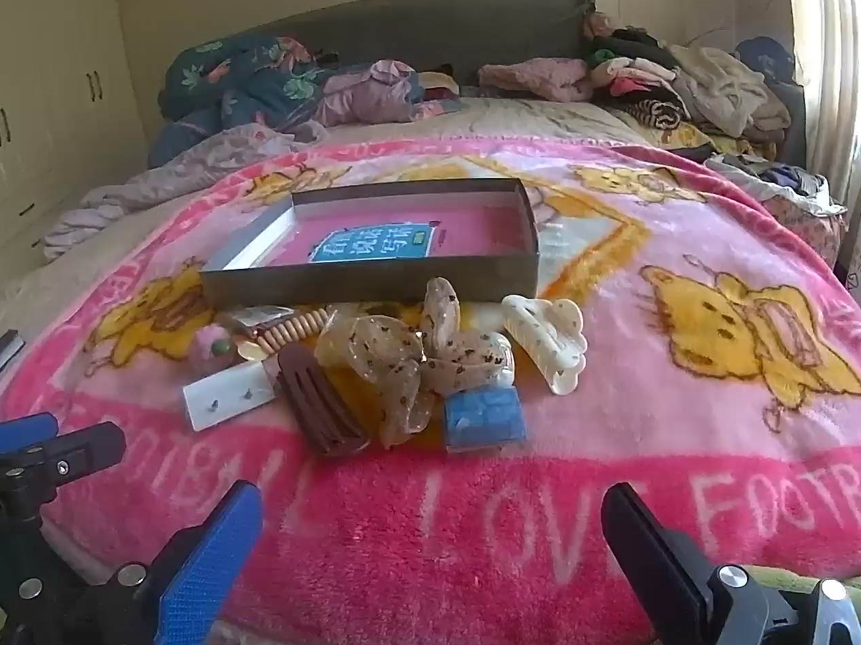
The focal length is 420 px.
Is the brown comb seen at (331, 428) over 7.9 centimeters across?
(A) No
(B) Yes
A
Say whether the box seen at (365, 241) appears up or down from the brown comb in the image.
(A) up
(B) down
A
Suppose the brown comb doesn't move. Would the box seen at (365, 241) have to travel farther from the camera or closer to the camera to reach it?
(A) farther
(B) closer
B
